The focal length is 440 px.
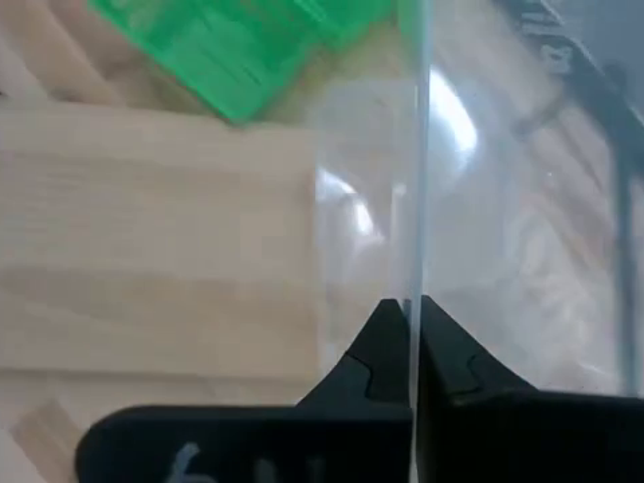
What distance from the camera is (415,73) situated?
0.41m

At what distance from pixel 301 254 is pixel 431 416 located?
10.57 inches

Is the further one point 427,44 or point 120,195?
point 427,44

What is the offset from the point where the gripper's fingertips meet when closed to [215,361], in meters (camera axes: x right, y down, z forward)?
(-0.095, 0.068, 0.215)

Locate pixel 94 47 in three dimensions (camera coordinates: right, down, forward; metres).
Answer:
(-0.199, -0.170, 0.396)

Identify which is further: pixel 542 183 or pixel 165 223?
pixel 542 183

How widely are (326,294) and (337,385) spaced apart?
0.27 m

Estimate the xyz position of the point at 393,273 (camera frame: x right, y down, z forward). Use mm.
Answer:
(58, 25, 347)

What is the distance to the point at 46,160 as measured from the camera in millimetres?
335

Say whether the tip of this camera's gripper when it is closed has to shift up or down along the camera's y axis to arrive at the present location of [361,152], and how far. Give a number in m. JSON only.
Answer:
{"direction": "up", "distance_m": 0.094}

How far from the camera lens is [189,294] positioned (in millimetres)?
328

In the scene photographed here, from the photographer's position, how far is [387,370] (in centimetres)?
7.2

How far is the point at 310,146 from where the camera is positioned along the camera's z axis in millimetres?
352

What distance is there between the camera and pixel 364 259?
1.122ft

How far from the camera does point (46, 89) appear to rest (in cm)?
38.6

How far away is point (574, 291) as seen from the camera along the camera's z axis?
0.38 metres

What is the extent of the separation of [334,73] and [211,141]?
0.14 m

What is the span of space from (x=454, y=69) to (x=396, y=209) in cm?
16.6

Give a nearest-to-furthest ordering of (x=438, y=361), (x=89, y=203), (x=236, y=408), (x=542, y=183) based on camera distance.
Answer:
(x=236, y=408), (x=438, y=361), (x=89, y=203), (x=542, y=183)

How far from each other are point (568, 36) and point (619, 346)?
308 millimetres

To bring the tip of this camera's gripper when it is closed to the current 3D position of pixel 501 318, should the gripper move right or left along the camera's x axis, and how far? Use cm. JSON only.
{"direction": "right", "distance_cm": 13.4}

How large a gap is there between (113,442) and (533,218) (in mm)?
409

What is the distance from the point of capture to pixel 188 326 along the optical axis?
0.33 m

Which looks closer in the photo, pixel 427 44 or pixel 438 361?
pixel 438 361

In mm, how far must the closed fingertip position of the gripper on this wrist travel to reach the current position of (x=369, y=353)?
35

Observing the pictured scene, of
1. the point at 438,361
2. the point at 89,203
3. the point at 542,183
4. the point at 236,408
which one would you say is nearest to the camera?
the point at 236,408

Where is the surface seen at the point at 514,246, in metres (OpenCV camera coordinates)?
(0.171, 0.004, 0.374)
